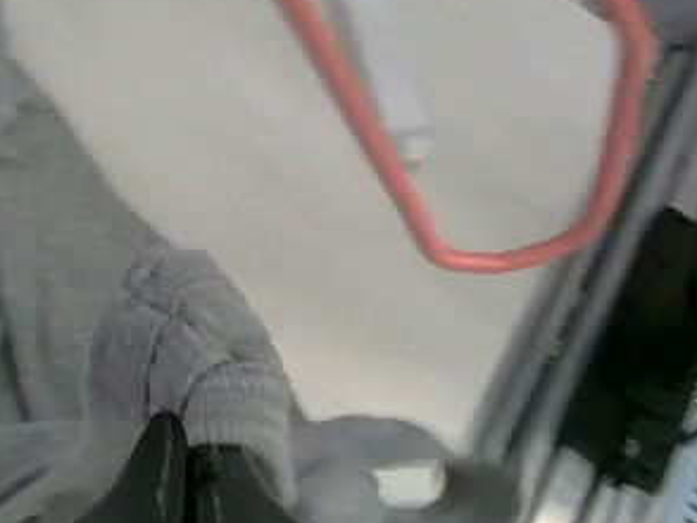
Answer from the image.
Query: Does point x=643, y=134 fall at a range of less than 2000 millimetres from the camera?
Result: yes
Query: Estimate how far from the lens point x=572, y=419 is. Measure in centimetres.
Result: around 57.2 centimetres
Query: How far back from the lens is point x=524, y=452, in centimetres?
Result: around 55.7 centimetres
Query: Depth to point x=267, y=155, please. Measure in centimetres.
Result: around 57.9 centimetres
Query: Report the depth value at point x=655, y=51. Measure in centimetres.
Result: around 77.6 centimetres
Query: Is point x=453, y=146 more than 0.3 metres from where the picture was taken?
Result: yes
